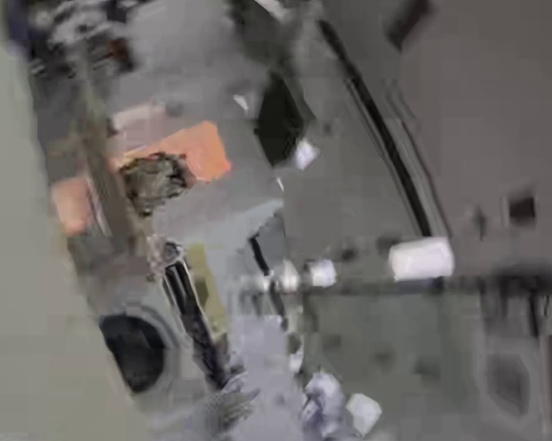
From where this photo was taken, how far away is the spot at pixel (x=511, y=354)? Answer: Around 2.705 meters.
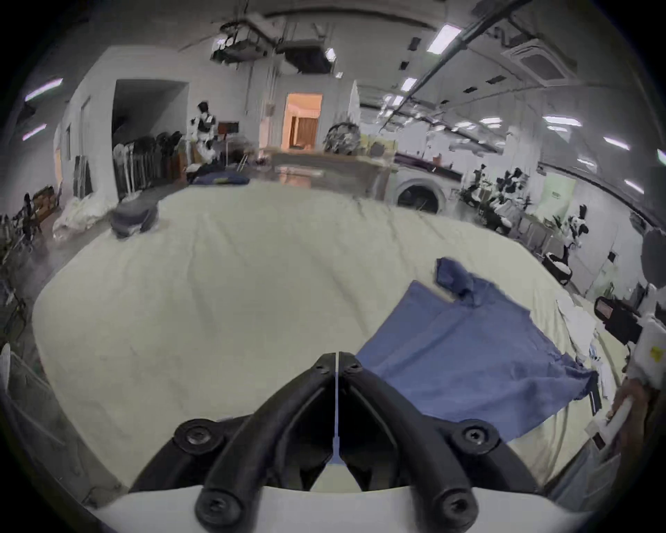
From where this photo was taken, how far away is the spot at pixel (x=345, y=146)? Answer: Around 1.206 meters.
